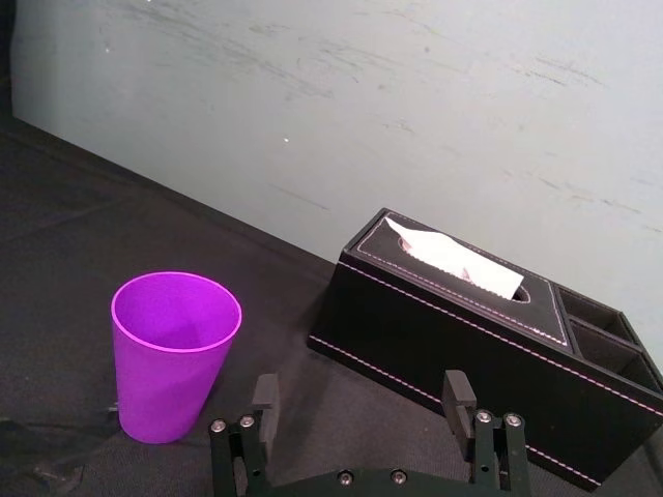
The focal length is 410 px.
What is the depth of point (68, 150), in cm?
51.2
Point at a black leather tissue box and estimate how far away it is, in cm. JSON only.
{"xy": [546, 354], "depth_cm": 27.0}
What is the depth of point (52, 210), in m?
0.391
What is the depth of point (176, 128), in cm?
78.3
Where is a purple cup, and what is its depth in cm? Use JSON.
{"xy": [176, 320], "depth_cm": 24.9}
